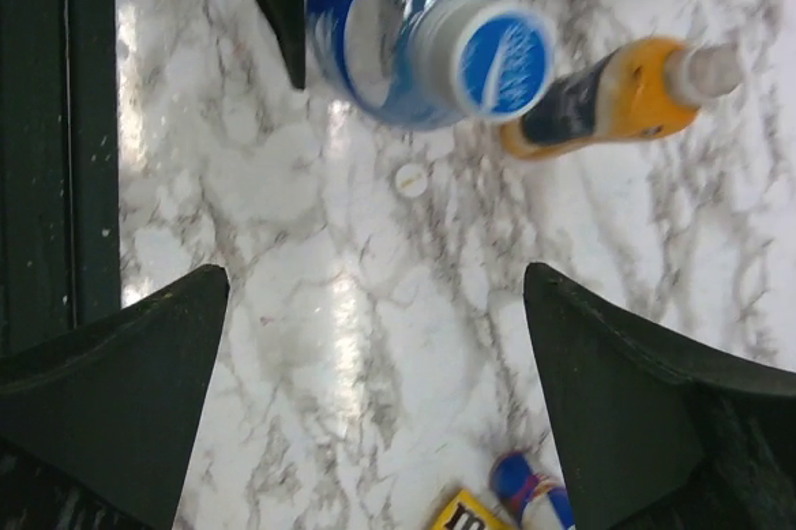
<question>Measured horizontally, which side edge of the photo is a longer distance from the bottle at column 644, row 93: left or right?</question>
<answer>left</answer>
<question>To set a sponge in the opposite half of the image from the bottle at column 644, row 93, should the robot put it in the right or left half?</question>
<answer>left</answer>
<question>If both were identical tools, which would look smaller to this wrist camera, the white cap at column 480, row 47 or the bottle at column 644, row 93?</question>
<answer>the bottle</answer>
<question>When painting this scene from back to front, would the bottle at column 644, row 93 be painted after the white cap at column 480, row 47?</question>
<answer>no</answer>
